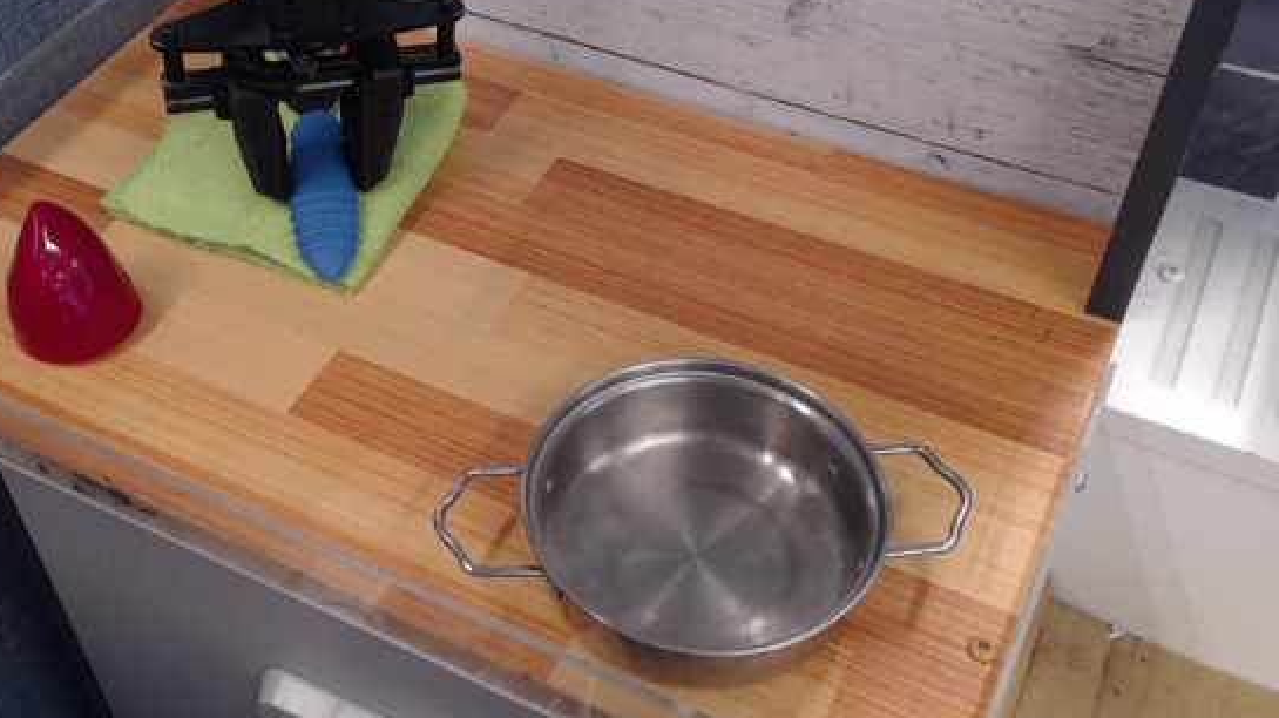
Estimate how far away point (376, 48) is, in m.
0.473
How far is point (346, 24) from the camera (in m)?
0.455
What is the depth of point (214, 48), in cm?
45.0
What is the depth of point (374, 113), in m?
0.480
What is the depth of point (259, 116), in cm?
46.6
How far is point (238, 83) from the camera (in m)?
0.461
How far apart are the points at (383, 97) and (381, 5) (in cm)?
3.0
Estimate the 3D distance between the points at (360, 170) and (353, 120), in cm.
1.8
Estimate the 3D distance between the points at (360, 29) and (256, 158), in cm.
5.7
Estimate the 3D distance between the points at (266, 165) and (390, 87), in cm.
5.0
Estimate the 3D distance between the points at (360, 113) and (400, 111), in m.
0.014
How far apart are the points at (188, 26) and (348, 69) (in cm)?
5.3
